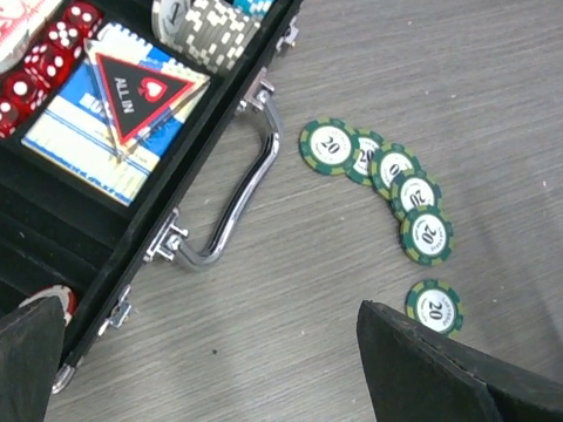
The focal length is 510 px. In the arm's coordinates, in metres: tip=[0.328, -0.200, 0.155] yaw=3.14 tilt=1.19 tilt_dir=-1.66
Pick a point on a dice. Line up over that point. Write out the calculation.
Dice: at (1, 118)
Spot straight below the gripper: (159, 361)
Offset right in the picture ≈ -0.090 m
Offset up in the picture ≈ 0.120 m
Picture right, in the arm's axes = (cos(yaw), sin(yaw)) = (cos(3.14), sin(3.14)) = (-1.000, 0.002)
Picture up, in the arm's axes = (-sin(yaw), cos(yaw)) = (-0.002, -1.000)
Move = offset right * picture right + offset up * picture up = -0.090 * (-1.000, 0.002) + 0.120 * (-0.002, -1.000) = (0.090, -0.120) m
New position = tip + move = (0.328, -0.200) + (0.090, -0.120) = (0.418, -0.320) m
Distance to move = sqrt(0.090^2 + (-0.120)^2) = 0.150 m
Lined up to begin with (within 0.02 m)? 0.150 >= 0.02, so no
